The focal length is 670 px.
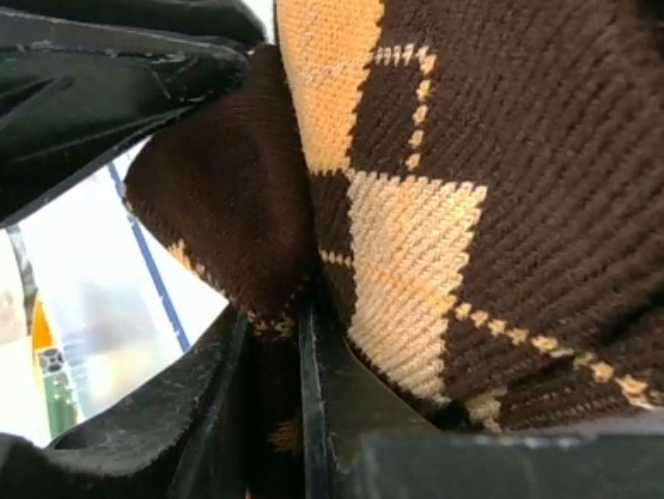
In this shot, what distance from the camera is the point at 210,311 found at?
0.819 ft

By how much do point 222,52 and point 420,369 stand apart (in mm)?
73

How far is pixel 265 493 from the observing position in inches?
4.94

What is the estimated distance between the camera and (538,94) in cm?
7.1

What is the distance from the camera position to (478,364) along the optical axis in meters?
0.087

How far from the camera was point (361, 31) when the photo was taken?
97 mm

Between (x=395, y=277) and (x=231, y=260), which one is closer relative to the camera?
(x=395, y=277)

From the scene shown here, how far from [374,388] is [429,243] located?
2.1 cm

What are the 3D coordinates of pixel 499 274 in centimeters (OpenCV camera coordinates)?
(2.0, 0.3, 8.1)

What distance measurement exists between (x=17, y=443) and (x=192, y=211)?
102 millimetres

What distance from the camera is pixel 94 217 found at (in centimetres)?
42.4

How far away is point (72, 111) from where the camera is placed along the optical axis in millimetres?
137

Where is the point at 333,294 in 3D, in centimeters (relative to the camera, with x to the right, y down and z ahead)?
(0.0, 0.8, 12.3)

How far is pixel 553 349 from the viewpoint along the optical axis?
76 mm

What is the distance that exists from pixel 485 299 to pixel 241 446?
52 mm

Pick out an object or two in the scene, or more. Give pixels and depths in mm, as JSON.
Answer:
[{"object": "socks", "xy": [545, 111], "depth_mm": 71}]

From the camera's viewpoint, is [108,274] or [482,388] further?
[108,274]

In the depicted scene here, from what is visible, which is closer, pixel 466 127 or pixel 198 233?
pixel 466 127
